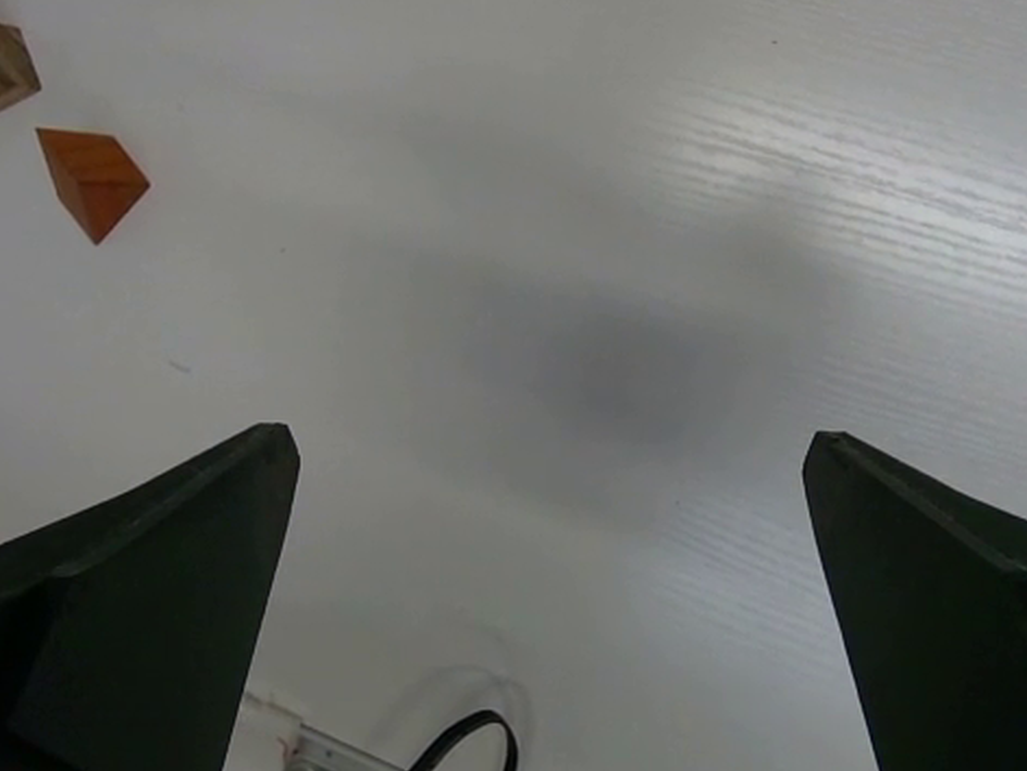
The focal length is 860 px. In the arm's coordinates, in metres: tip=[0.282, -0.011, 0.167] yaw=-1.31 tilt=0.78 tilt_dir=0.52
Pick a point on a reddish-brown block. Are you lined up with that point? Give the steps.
Reddish-brown block: pixel (101, 181)
Where the gripper would land, going straight down: (668, 333)
Gap right in the picture: about -0.228 m
Gap up in the picture: about 0.062 m
Picture right, in the arm's axes = (cos(yaw), sin(yaw)) = (cos(-1.31), sin(-1.31)) = (0.258, -0.966)
Picture up, in the arm's axes = (-sin(yaw), cos(yaw)) = (0.966, 0.258)
Move = gap right * picture right + gap up * picture up = -0.228 * (0.258, -0.966) + 0.062 * (0.966, 0.258) = (0.001, 0.236) m
Target = tip + move = (0.282, -0.011) + (0.001, 0.236) = (0.283, 0.225) m
Distance to move = sqrt(0.001^2 + 0.236^2) = 0.236 m
Lined up (within 0.02 m)? 0.236 >= 0.02, so no
